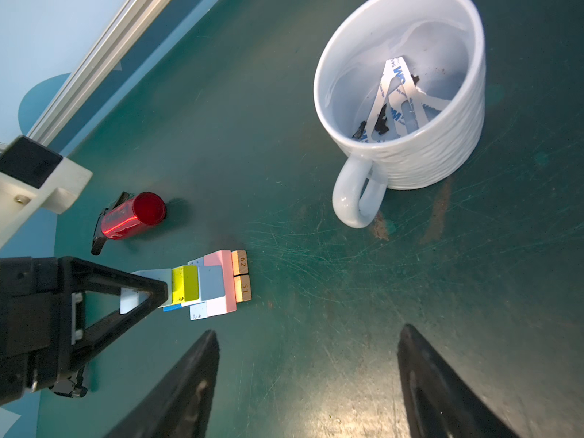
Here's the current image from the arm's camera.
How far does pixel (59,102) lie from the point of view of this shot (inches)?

18.4 in.

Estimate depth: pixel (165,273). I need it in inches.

9.0 in.

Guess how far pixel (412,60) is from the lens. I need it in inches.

7.2 in.

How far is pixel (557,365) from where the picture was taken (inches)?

5.7 in.

